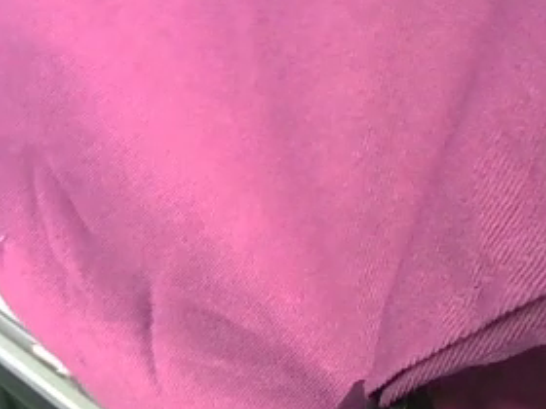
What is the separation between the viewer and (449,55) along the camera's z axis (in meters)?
0.15

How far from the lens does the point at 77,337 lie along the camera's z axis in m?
0.25

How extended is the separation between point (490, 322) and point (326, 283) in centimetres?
6.5

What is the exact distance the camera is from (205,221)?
0.687ft

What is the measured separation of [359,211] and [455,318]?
5.2 centimetres

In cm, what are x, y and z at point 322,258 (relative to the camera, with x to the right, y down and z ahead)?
(1.2, 1.3, 18.2)

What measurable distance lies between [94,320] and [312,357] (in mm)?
83

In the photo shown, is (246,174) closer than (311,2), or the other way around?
(311,2)

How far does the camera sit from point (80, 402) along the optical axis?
43.0 cm

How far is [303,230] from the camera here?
18.7cm

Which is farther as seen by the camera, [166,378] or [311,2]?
[166,378]

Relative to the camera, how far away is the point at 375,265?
0.17m

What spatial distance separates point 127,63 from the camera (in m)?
0.22

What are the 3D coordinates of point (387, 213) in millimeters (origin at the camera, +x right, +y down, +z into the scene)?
(25, 2, 166)

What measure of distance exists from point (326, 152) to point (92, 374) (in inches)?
4.48

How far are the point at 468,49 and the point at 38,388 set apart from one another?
373 millimetres

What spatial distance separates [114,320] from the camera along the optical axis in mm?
237

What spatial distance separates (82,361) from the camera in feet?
0.81

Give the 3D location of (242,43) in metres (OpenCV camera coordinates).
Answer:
(-0.006, -0.038, 0.195)
